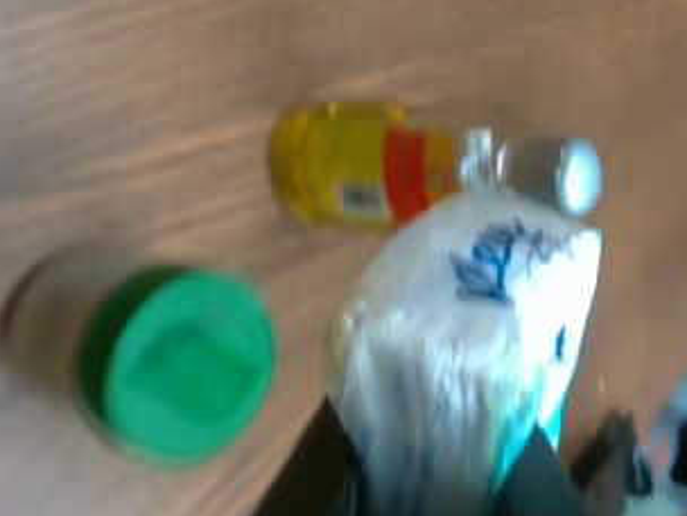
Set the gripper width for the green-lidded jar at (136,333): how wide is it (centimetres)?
That'd be about 5.9cm.
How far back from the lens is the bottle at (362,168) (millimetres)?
About 334mm.
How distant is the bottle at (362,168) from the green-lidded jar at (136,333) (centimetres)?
It's about 12.9cm.
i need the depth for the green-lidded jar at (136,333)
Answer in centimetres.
Roughly 23.6cm.
